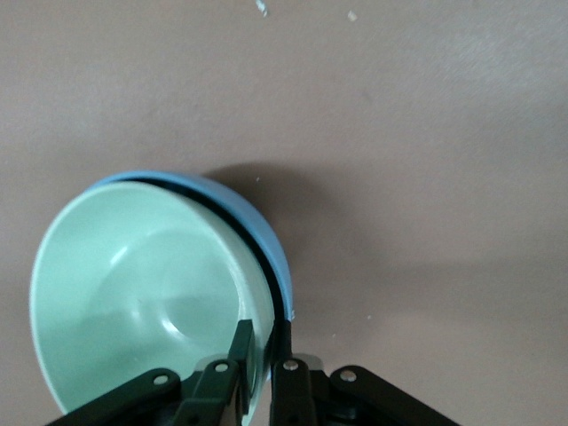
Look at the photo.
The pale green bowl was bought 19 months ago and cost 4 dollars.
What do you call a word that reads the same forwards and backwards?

A palindrome

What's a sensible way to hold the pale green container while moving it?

Grip the rim gently and keep it steady

distance camera the green bowl at (143, 285)
Report lengths in millimeters. Answer in JSON.

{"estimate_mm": 199}

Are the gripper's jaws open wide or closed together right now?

Nearly closed, gripping a rim

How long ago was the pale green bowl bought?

The pale green bowl was bought 19 months ago.

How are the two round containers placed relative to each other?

The pale green bowl is in front of the blue one, partly covering it.

